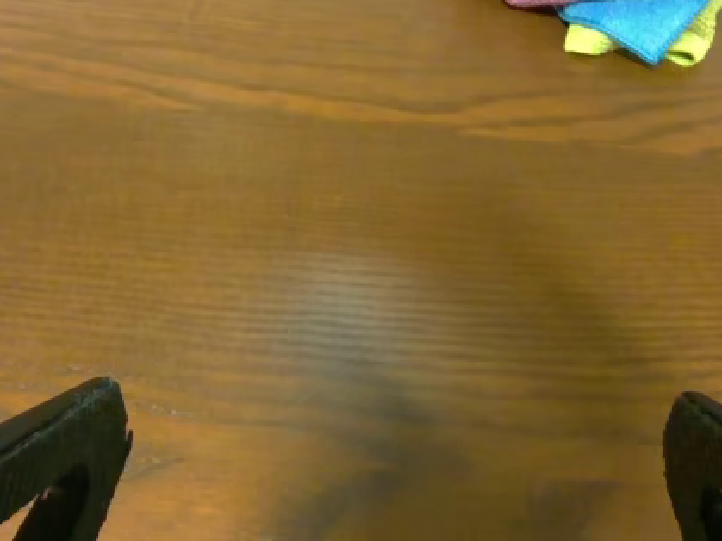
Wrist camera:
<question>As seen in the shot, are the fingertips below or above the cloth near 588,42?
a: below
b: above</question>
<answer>a</answer>
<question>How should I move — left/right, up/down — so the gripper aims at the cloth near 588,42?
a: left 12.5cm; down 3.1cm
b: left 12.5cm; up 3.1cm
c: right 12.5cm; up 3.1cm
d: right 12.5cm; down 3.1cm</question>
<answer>c</answer>
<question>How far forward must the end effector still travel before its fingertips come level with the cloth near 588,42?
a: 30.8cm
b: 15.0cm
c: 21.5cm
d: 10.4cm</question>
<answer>a</answer>
